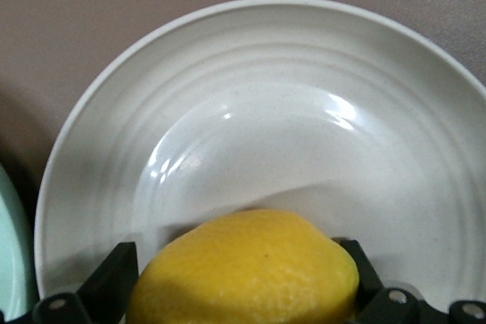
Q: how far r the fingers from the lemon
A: 58 mm.
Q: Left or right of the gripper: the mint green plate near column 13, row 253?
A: Left.
